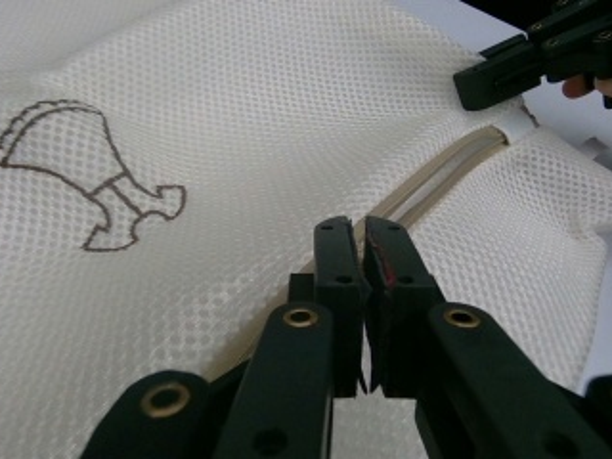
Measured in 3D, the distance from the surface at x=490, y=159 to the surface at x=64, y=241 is 19 cm.
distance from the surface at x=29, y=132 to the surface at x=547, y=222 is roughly 23 cm
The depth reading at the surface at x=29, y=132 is 17 cm.
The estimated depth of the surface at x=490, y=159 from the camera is 20 cm.
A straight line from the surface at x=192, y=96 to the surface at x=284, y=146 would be 5 cm long.
